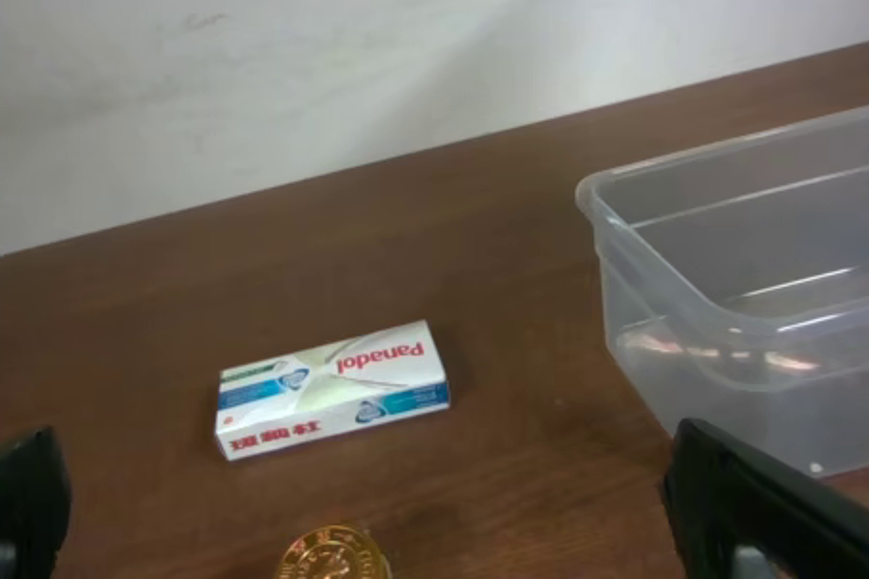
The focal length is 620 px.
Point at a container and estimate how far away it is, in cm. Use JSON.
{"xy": [677, 331], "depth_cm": 24.5}
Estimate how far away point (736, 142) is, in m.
0.305
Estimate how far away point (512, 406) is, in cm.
32.4
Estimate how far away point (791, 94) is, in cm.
57.6
